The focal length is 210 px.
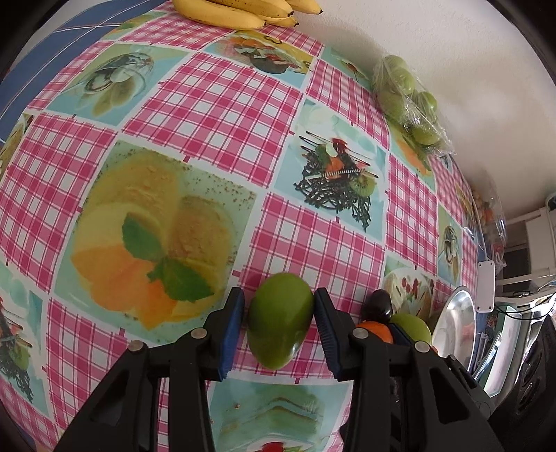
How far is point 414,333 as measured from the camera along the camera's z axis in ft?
0.485

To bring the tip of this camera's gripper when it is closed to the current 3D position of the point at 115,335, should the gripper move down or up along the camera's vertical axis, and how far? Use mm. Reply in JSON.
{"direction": "down", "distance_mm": 24}

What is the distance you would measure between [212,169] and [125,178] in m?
0.062

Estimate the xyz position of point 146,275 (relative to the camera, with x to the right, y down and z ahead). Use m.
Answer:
(-0.078, 0.022, 0.109)

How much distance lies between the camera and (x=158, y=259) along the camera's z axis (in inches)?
4.50

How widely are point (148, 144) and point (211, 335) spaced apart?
0.132 metres

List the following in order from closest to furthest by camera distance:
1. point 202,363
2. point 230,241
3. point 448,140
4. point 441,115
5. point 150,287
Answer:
point 202,363, point 150,287, point 230,241, point 448,140, point 441,115

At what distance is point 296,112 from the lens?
17.7cm

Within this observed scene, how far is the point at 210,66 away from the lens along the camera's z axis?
15.0 cm

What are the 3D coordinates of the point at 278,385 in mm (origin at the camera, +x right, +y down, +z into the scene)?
(1, 104, 126)

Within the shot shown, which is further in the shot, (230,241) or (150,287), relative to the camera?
(230,241)

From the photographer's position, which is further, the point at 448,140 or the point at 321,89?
the point at 448,140

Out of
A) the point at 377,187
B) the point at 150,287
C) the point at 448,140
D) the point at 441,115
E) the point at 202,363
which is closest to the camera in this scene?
the point at 202,363

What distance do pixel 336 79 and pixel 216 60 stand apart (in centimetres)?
16.6

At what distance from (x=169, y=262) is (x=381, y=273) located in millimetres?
175

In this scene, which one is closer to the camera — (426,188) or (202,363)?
(202,363)

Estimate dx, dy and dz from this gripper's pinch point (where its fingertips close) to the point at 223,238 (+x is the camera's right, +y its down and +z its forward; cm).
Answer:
(-3.4, -3.5, 0.2)

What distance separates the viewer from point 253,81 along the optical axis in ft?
0.541

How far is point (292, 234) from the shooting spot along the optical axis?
153mm

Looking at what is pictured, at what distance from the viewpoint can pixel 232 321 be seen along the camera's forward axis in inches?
3.56

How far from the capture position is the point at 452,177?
1.093 ft

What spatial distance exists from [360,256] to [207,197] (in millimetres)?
130

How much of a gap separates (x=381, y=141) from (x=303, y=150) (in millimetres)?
128

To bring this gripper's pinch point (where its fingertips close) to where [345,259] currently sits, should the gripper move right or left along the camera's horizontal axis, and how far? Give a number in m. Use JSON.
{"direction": "right", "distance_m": 0.056}

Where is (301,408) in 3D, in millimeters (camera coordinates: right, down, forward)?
(19, 133, 128)

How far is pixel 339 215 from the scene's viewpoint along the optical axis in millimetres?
172

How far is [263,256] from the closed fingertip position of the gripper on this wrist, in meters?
0.027
